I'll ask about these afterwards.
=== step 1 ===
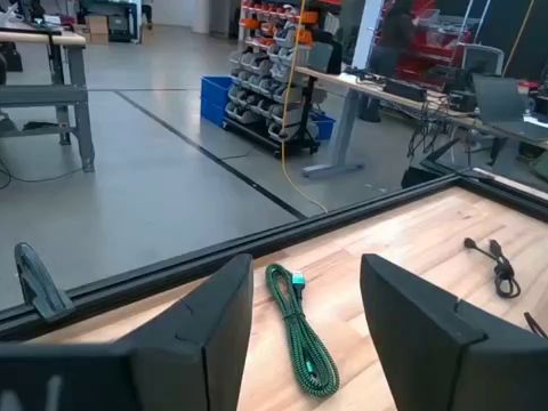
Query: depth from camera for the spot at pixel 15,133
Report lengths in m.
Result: 2.51
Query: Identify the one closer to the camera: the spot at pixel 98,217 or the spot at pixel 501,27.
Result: spot at pixel 98,217
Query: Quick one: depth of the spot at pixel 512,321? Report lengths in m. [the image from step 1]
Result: 0.41
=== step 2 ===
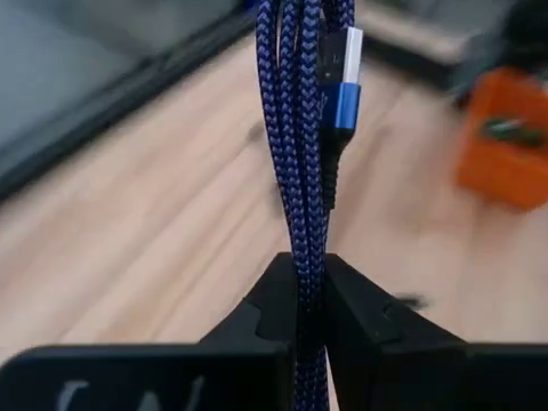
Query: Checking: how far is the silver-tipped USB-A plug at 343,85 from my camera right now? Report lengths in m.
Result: 0.09
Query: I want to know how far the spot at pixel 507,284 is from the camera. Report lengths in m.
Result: 0.35
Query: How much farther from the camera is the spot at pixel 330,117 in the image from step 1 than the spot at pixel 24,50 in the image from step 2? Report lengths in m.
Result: 2.34
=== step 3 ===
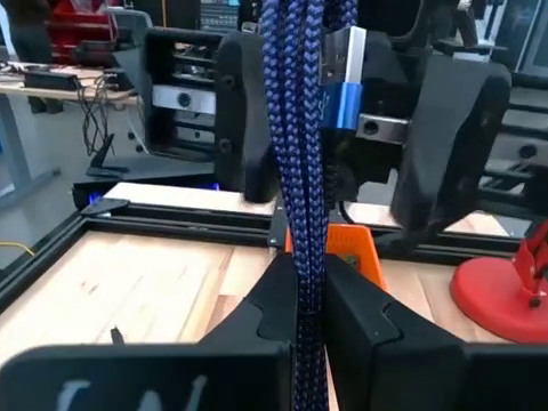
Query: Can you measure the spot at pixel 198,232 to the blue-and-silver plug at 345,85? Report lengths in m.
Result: 0.53
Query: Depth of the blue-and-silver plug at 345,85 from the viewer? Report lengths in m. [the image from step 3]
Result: 0.09
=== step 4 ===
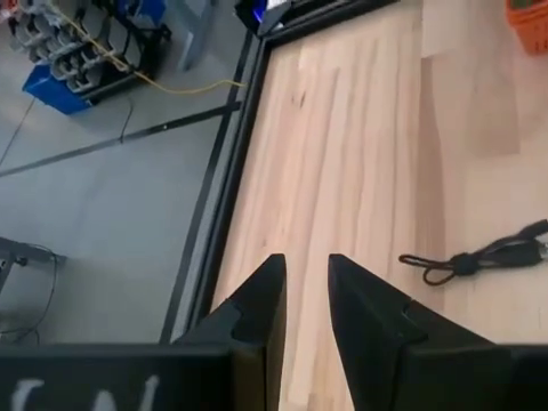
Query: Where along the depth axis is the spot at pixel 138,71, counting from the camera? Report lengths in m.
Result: 2.83
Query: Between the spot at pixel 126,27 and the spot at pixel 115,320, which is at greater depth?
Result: spot at pixel 126,27
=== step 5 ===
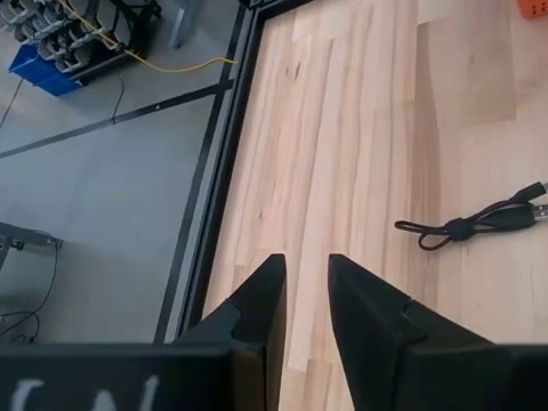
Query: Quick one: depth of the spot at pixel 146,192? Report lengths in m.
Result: 2.17
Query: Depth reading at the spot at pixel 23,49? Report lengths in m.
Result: 3.25
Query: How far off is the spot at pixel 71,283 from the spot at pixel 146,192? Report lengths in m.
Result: 0.75
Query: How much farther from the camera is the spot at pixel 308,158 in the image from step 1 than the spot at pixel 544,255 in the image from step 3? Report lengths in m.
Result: 2.99
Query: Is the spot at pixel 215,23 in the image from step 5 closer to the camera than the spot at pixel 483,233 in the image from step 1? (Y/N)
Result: N
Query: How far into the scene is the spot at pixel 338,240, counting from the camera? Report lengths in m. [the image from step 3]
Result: 0.51
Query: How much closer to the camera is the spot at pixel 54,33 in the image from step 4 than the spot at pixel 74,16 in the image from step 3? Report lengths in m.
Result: 1.43
